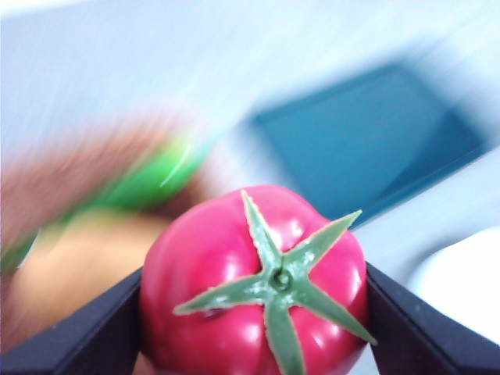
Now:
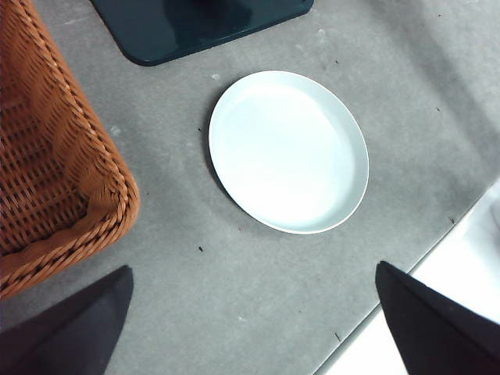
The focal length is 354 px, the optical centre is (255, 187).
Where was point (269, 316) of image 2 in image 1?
out of view
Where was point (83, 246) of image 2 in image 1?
out of view
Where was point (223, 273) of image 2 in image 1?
out of view
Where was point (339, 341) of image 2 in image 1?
out of view
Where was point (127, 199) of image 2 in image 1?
out of view
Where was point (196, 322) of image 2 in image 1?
out of view
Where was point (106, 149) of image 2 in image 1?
out of view
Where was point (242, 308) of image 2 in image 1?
out of view
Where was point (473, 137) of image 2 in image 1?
out of view
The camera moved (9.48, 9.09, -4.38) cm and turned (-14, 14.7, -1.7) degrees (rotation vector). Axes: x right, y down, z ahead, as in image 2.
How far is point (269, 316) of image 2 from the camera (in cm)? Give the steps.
Same point in image 1: out of view, so can't triangulate
Depth by eye ≈ 33.3 cm
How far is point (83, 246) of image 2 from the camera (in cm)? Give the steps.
Same point in image 1: out of view, so can't triangulate
Depth by eye ≈ 24.0 cm
